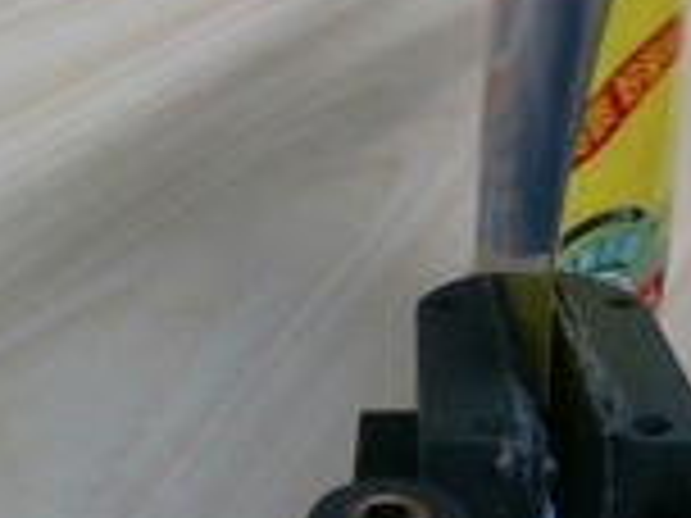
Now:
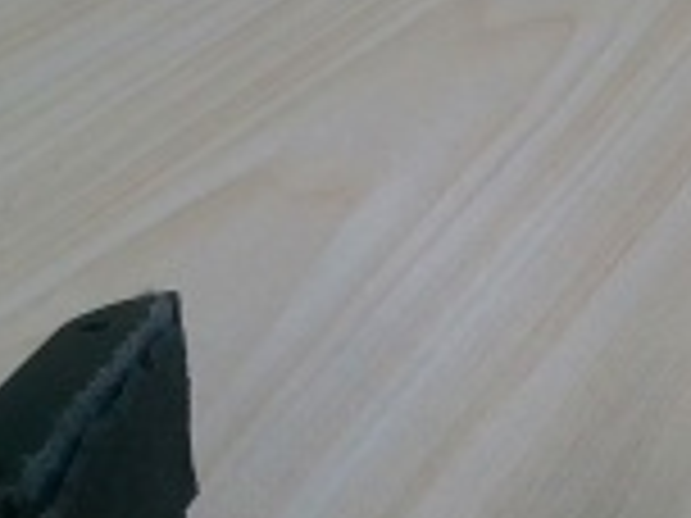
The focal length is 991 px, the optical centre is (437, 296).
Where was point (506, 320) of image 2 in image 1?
hidden
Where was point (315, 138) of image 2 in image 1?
[181, 260]
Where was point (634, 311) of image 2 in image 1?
hidden
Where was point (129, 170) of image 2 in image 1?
[8, 286]
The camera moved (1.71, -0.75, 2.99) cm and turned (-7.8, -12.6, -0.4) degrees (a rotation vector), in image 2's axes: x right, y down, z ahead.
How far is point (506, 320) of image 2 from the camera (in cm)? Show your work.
Same point in image 1: hidden, so can't triangulate
Depth by eye ~ 18.5 cm
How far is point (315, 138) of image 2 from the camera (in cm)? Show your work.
Same point in image 1: (181, 260)
Lens distortion: small
Corrected for the turn = (181, 260) rotated by (7.8, 12.6, 0.4) degrees = (403, 125)
Disparity in x = 403 - 315 = 88 px
Pixels from centre = 403 - 437 = -34 px
Depth = (focal length * move right - pixels from centre * move ahead) / disparity = (991 * 1.71 - (-34) * 2.99) / 88 = (1694.61 - (-101.66)) / 88 = 1796.27 / 88 = 20.4 cm
